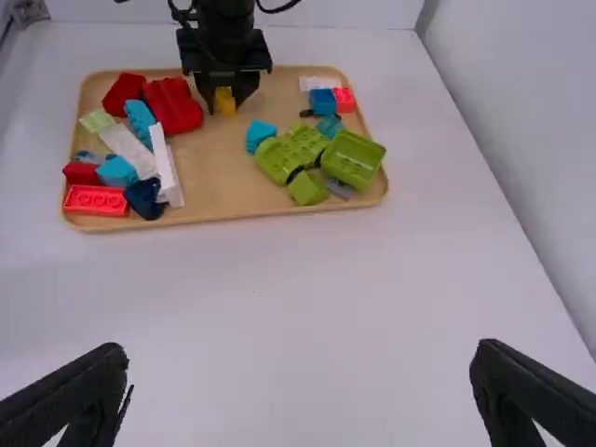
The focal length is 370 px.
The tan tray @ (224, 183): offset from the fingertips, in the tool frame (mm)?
left by 92, down by 73 and forward by 351
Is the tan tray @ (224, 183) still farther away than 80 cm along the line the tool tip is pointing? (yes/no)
no
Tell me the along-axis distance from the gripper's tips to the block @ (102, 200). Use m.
0.30
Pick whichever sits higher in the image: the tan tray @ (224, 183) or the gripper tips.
the tan tray @ (224, 183)
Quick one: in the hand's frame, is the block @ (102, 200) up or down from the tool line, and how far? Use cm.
down by 7
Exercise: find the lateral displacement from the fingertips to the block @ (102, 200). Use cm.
left by 22
